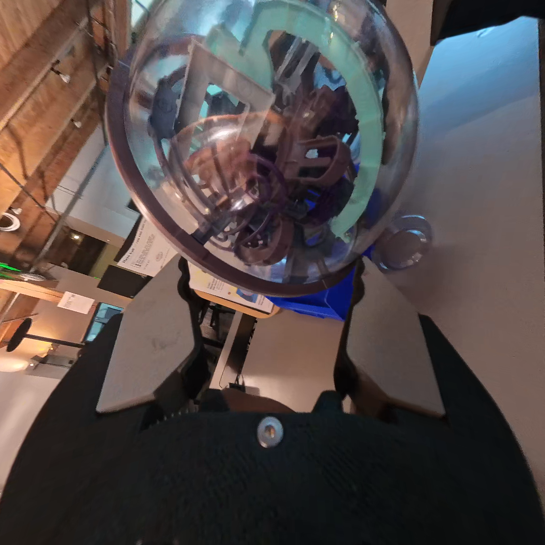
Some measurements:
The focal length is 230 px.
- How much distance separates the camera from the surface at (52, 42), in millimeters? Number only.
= 3260
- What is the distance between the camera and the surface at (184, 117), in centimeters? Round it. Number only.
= 9
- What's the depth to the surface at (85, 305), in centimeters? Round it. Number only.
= 407
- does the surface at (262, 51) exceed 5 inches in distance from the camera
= No
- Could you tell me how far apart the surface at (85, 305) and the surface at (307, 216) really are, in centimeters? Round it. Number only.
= 523
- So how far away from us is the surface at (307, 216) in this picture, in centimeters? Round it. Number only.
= 10
